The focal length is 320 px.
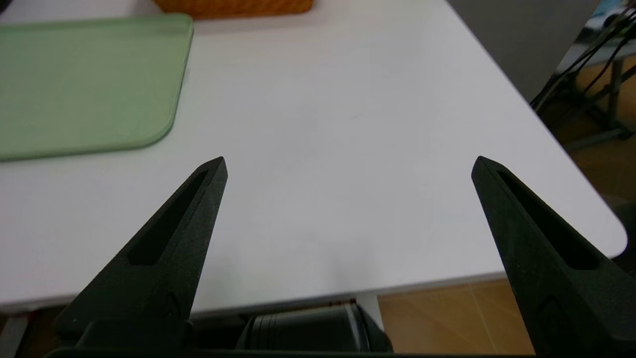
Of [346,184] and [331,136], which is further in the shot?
[331,136]

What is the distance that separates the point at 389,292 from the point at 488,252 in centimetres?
8.8

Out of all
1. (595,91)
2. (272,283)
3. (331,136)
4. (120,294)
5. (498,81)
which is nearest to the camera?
(120,294)

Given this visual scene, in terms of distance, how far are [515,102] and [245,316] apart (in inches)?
14.39

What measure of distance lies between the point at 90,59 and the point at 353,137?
0.370 meters

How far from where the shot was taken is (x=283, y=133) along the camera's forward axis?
1.128 ft

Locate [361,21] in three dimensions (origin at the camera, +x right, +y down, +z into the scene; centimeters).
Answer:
(6.3, -24.3, 48.8)

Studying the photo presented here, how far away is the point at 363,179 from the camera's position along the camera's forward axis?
0.306m

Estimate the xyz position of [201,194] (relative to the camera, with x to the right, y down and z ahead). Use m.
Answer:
(-0.036, 0.004, 0.097)

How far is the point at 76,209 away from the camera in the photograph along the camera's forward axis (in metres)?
0.289

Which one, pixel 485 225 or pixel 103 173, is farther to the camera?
pixel 103 173

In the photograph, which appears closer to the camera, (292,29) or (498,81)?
(498,81)

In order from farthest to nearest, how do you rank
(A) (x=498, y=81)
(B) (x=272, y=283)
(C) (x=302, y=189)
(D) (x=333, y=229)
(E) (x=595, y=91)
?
(E) (x=595, y=91) → (A) (x=498, y=81) → (C) (x=302, y=189) → (D) (x=333, y=229) → (B) (x=272, y=283)

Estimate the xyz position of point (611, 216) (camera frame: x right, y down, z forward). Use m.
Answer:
(0.254, 0.031, 0.279)

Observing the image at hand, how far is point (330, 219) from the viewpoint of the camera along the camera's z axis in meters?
0.281

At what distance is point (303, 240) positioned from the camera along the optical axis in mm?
268

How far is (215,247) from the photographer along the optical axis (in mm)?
265

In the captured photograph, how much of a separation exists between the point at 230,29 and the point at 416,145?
0.332m

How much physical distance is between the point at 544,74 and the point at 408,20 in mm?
563

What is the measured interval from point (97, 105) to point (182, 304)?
0.385 m

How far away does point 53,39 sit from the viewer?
0.454 meters

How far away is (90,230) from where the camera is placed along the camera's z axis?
10.84 inches

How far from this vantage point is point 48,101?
374mm
